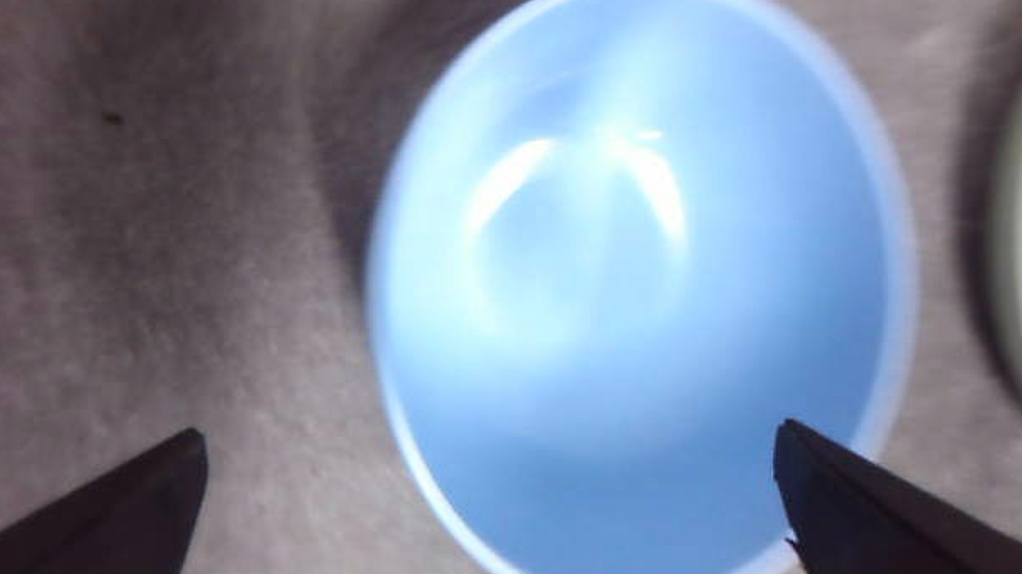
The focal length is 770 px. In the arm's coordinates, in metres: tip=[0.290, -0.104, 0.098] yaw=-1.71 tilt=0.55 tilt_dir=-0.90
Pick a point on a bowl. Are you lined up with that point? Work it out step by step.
Bowl: at (641, 253)
Spot straight below the gripper: (377, 388)
Gap right in the image: about 0.077 m
Gap up in the image: about 0.035 m
Image right, in the arm's axes = (cos(yaw), sin(yaw)) = (cos(-1.71), sin(-1.71)) = (-0.139, -0.990)
Image up, in the arm's axes = (-sin(yaw), cos(yaw)) = (0.990, -0.139)
Move = gap right * image right + gap up * image up = 0.077 * (-0.139, -0.990) + 0.035 * (0.990, -0.139) = (0.024, -0.081) m
New position = tip + move = (0.290, -0.104) + (0.024, -0.081) = (0.314, -0.185) m
Length of the move = sqrt(0.024^2 + (-0.081)^2) = 0.084 m
Lined up (within 0.02 m)? 0.084 >= 0.02, so no
